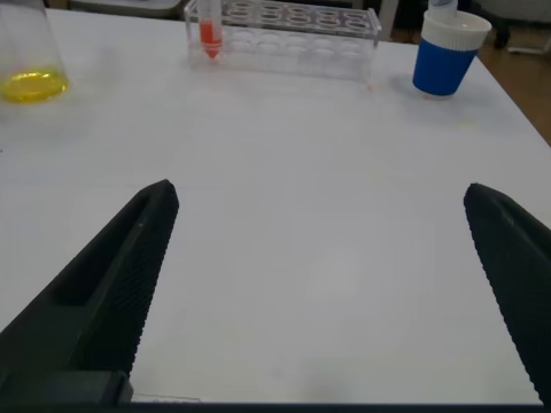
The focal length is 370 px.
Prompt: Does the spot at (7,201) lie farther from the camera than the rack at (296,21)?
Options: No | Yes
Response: No

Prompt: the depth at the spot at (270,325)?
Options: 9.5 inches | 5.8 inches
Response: 9.5 inches

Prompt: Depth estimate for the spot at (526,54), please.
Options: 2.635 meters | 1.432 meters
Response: 2.635 meters

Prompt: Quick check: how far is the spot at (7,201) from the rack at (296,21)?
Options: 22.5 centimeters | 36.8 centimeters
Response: 36.8 centimeters

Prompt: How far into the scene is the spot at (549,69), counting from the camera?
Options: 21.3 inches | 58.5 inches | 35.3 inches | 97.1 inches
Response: 97.1 inches

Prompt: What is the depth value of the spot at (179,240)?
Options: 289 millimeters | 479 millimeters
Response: 289 millimeters

